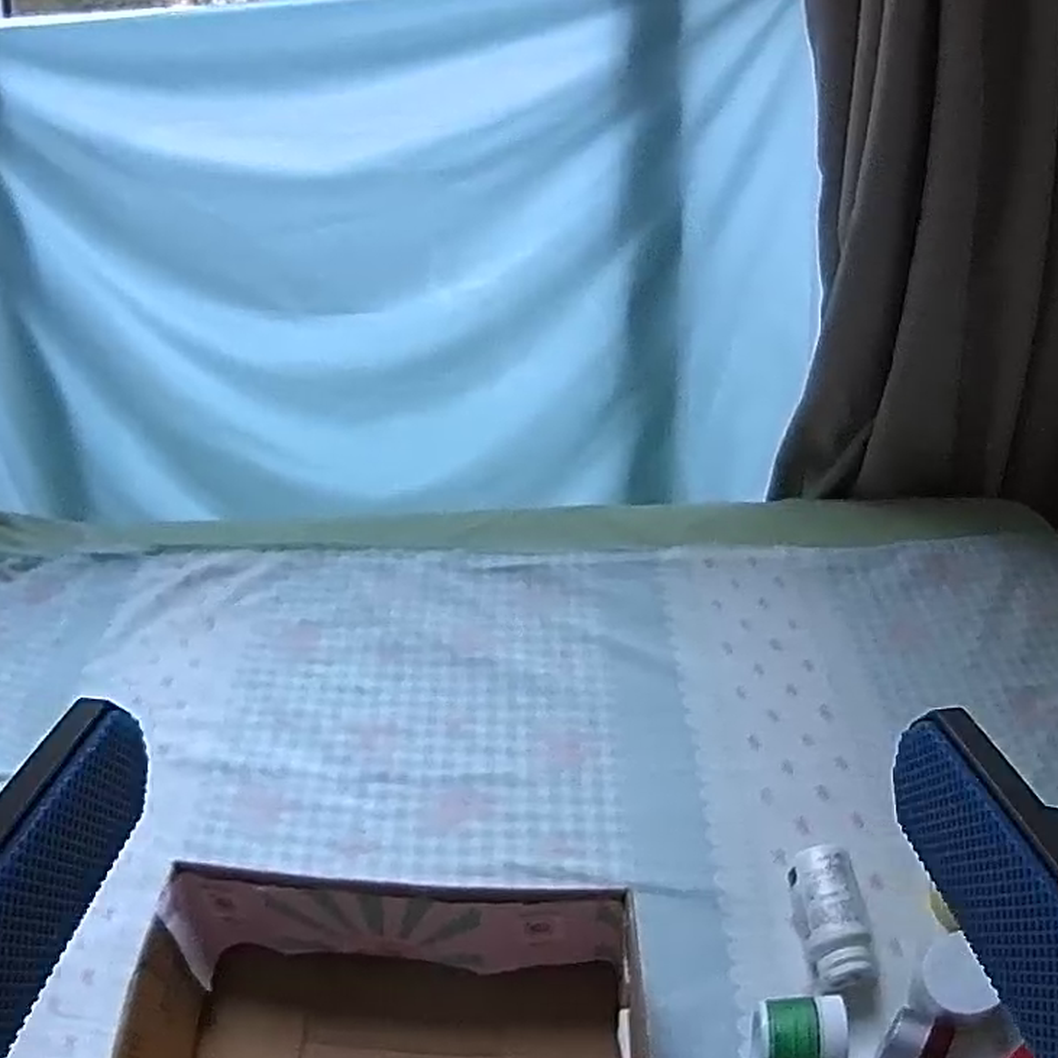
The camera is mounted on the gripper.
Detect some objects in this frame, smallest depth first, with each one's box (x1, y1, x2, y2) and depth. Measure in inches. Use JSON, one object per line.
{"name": "white round container", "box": [921, 932, 1000, 1023], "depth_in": 17.7}
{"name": "white plastic bottle", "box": [787, 845, 877, 991], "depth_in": 20.2}

